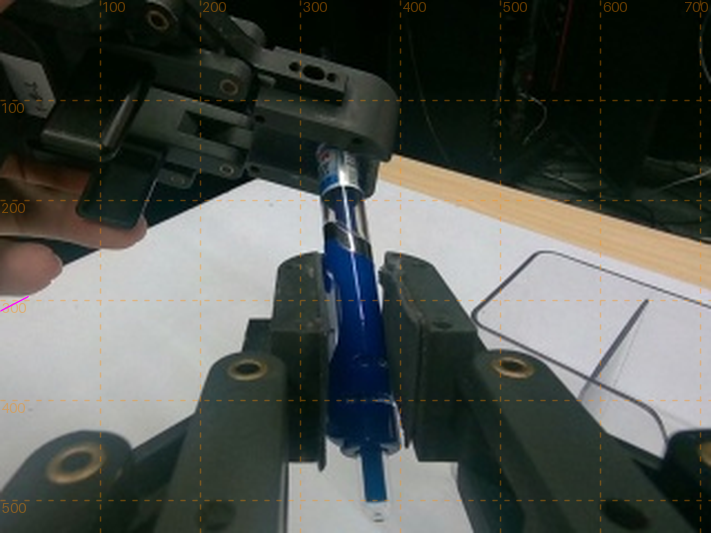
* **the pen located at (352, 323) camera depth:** 91 millimetres.
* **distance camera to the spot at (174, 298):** 355 millimetres.
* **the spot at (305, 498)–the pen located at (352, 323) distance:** 172 millimetres.
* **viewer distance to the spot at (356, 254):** 98 millimetres.
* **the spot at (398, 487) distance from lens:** 233 millimetres.
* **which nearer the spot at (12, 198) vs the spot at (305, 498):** The spot at (12, 198).
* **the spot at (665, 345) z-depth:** 190 millimetres.
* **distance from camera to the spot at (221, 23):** 122 millimetres.
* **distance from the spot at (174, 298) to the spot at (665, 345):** 301 millimetres.
